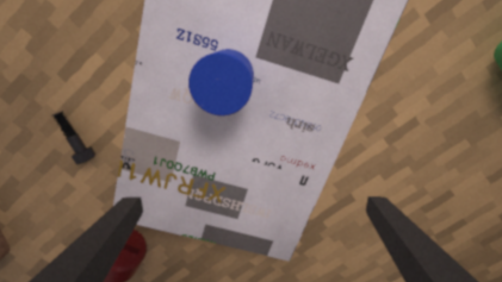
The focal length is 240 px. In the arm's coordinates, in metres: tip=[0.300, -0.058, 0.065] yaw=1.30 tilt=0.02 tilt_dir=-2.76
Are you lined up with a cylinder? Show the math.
Cylinder: pixel (222, 82)
Going straight down, the gripper lands at: (256, 128)
Gap right in the picture: about -0.016 m
Gap up in the picture: about 0.037 m
Picture right, in the arm's axes = (cos(yaw), sin(yaw)) = (cos(1.30), sin(1.30)) = (0.267, 0.964)
Picture up, in the arm's axes = (-sin(yaw), cos(yaw)) = (-0.964, 0.267)
Move = gap right * picture right + gap up * picture up = -0.016 * (0.267, 0.964) + 0.037 * (-0.964, 0.267) = (-0.040, -0.006) m
Target = tip + move = (0.300, -0.058) + (-0.040, -0.006) = (0.260, -0.064) m
Distance to move = sqrt((-0.040)^2 + (-0.006)^2) = 0.040 m
Lined up (within 0.02 m)? 0.040 >= 0.02, so no
